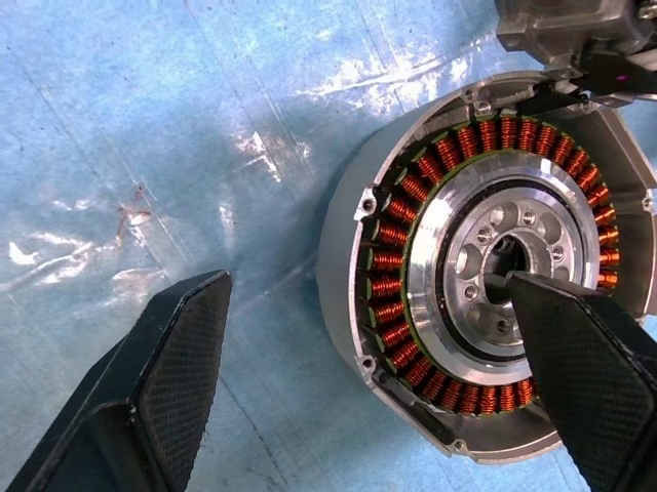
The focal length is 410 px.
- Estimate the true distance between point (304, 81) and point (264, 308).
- About 6.5 centimetres
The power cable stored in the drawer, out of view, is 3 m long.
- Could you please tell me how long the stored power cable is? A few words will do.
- 3 m long
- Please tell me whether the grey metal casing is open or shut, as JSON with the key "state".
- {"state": "open"}
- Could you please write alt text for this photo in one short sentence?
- Black gripper fingers beside a motor with copper windings on a scuffed blue surface.
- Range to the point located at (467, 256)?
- About 9.9 centimetres
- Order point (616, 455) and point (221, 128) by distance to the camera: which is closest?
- Point (616, 455)
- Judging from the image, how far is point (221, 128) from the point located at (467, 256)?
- About 7.1 centimetres
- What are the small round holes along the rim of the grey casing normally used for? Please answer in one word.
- Fastening
